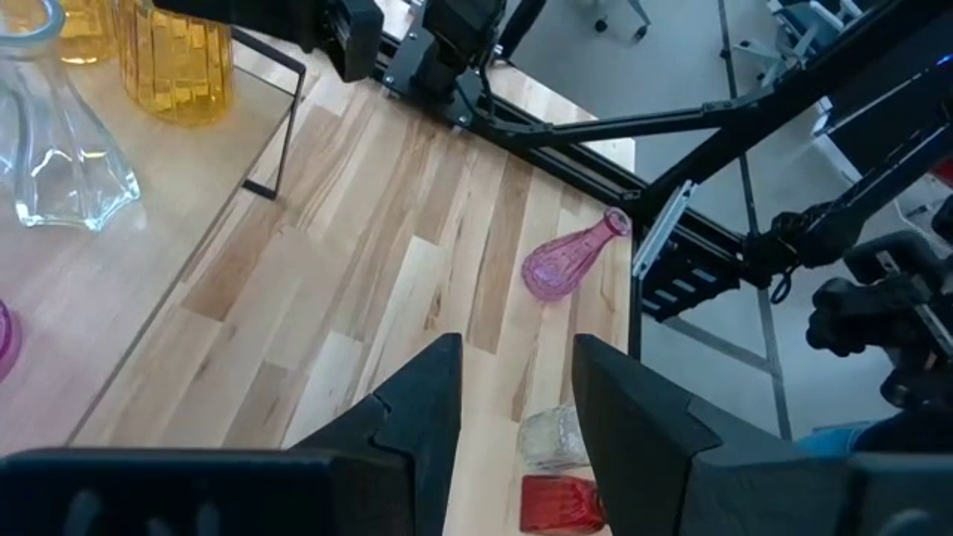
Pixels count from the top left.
Prompt: how far sideways is the ribbed yellow vase at (x=173, y=45) from the tool tip
Response: Approximately 19.8 centimetres to the left.

Prompt: Looking down the gripper's axis, how far ahead of the tips is the ribbed yellow vase at (x=173, y=45)?
Response: Roughly 22.4 centimetres ahead of the tips.

Prompt: Looking at this wrist-camera photo, should the end effector go up or down to be pointed right at the ribbed yellow vase at (x=173, y=45)?
Response: Up in the wrist-cam view.

